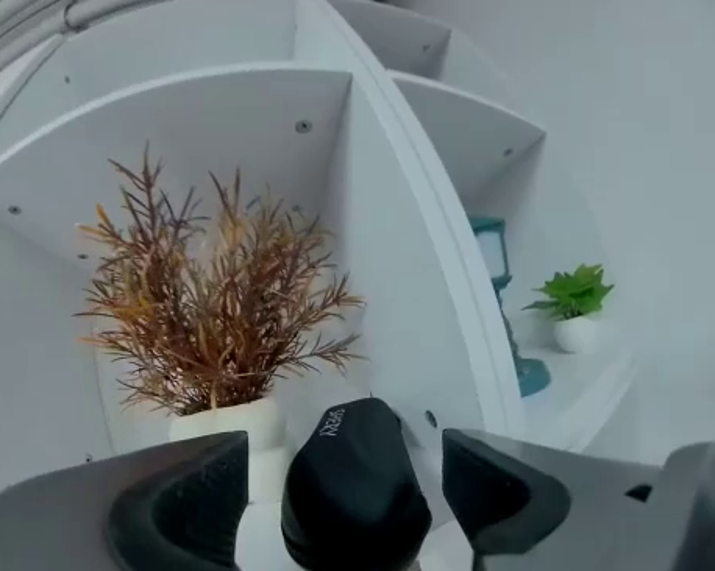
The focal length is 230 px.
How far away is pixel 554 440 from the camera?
0.114m

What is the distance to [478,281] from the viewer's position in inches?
5.02

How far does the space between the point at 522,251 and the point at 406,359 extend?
303 mm

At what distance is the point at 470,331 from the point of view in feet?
0.385

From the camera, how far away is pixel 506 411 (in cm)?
10.9

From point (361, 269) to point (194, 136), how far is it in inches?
7.40

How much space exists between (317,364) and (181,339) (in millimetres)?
130

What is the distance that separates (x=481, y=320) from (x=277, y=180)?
0.238 m

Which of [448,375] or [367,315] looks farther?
[367,315]

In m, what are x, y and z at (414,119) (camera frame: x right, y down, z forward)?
(0.042, -0.123, 0.158)

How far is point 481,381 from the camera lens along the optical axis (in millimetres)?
111

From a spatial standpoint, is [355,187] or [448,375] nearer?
[448,375]

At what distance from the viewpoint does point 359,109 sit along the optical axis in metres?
0.167

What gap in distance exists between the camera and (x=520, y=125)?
246mm

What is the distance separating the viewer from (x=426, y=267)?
13.6 centimetres

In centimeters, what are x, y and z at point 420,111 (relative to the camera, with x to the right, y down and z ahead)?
(6.3, -17.6, 21.1)

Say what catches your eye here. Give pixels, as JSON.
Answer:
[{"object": "potted russet plant", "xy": [213, 297]}]

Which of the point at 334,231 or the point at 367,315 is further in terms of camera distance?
the point at 334,231
